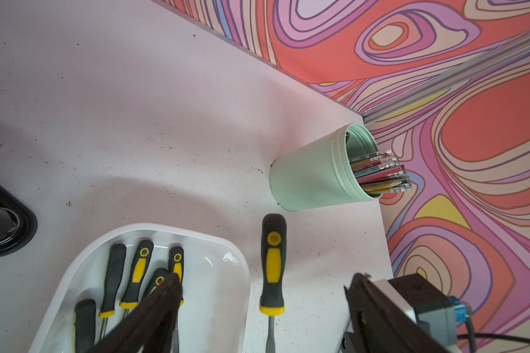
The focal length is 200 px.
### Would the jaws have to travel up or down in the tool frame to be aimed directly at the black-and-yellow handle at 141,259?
Shift down.

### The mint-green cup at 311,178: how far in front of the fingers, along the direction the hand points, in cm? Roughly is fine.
19 cm ahead.

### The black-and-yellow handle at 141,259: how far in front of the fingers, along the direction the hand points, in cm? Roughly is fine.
9 cm ahead.

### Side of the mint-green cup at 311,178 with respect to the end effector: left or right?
The answer is right.

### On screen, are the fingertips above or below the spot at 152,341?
In the photo, the fingertips are above the spot at 152,341.

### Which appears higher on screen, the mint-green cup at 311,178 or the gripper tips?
The mint-green cup at 311,178 is higher in the photo.

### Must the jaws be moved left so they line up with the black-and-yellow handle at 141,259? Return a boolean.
true

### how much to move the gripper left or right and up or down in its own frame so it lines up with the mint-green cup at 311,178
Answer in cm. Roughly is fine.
Move the gripper 7 cm right and 5 cm down.

